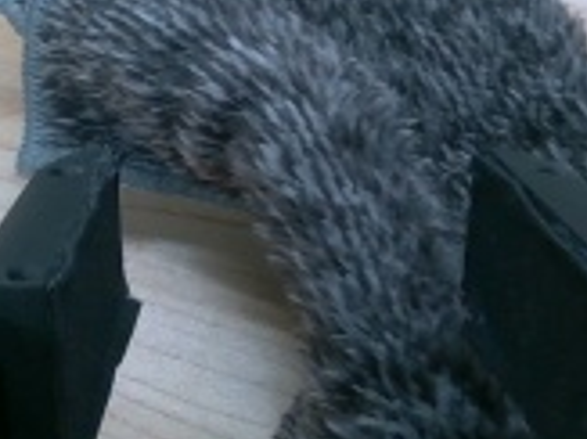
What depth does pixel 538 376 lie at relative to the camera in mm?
82

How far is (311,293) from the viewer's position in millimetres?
95

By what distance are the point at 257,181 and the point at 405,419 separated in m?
0.033

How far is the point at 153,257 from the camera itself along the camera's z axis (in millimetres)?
165

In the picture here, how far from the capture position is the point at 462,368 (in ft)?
0.311

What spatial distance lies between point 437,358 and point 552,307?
1.9 centimetres

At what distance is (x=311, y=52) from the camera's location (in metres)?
0.109

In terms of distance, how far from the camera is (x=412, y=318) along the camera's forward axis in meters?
0.095

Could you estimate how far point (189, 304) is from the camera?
160 mm

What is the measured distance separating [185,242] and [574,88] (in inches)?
3.23

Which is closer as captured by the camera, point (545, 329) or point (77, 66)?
point (545, 329)

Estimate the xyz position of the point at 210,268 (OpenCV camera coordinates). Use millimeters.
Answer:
(-17, 10, 163)

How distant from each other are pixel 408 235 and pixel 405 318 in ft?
0.034

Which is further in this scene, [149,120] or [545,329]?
[149,120]

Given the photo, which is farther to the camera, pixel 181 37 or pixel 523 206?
pixel 181 37

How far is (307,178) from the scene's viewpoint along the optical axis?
0.097 m

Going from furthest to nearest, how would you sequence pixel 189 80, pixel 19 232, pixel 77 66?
pixel 77 66 > pixel 189 80 > pixel 19 232

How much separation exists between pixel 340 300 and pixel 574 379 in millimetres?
28

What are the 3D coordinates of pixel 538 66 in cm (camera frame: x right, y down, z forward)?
(4.0, -2.5, 13.1)

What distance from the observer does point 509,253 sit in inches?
3.46

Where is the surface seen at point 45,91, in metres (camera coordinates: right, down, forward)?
(-0.047, -0.024, 0.145)

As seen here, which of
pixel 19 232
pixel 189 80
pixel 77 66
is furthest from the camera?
pixel 77 66
